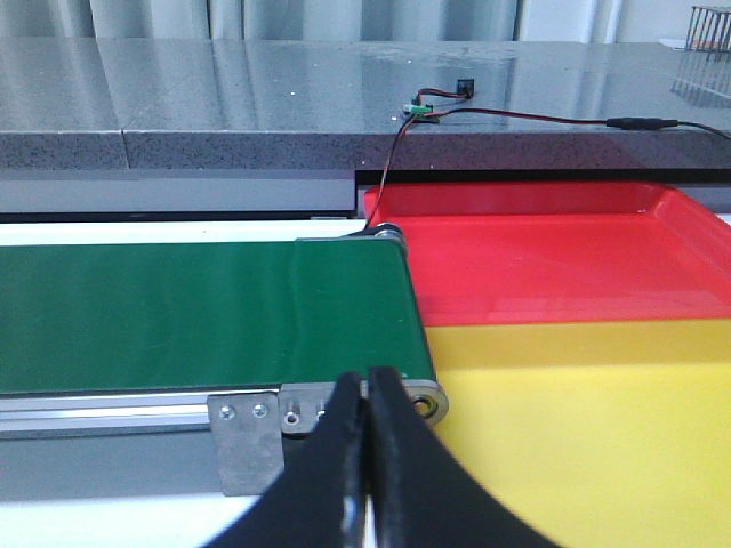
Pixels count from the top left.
Checking: how far is point (x=692, y=185) from point (x=276, y=169)? In inches, please. Answer: ~16.8 inches.
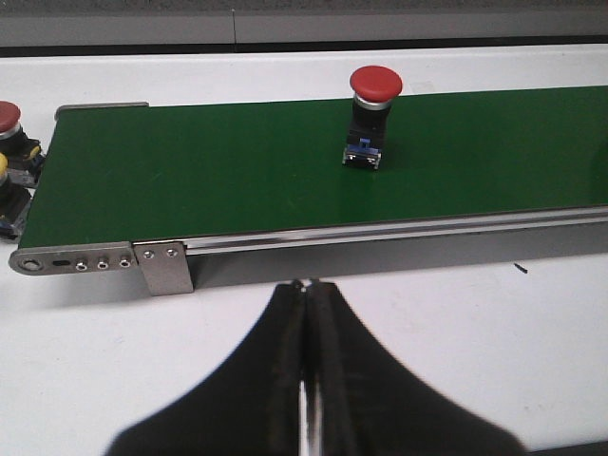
Checking: how far is point (x=232, y=40) from point (x=41, y=75)? In inches, please. Answer: ~9.0 inches.
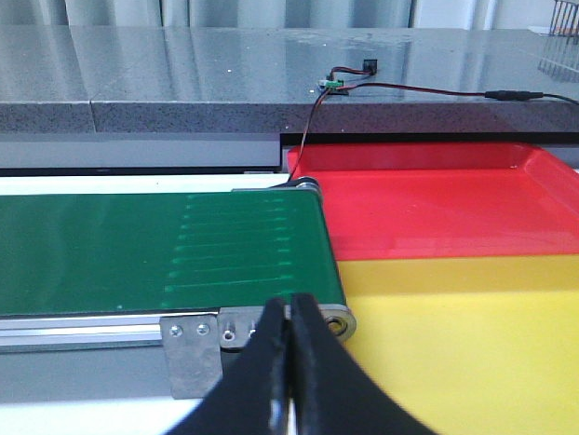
Checking: how far is point (x=33, y=179) from point (x=514, y=366)? In inches, please. Answer: ~21.4 inches.
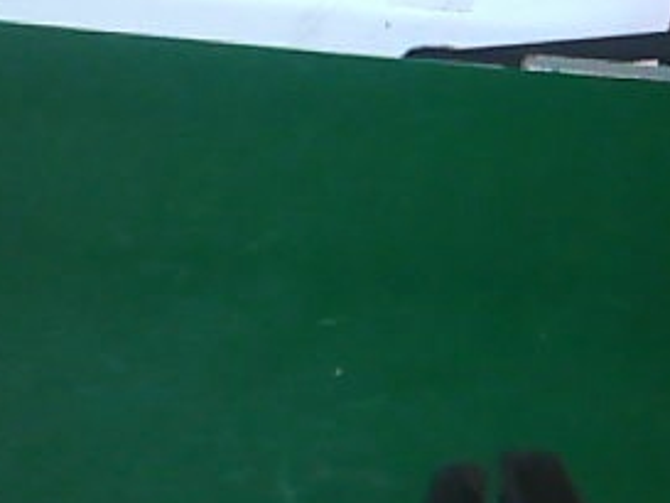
Checking: how far is point (x=55, y=450) from point (x=209, y=217)? In inches, please. Answer: ~2.6 inches.
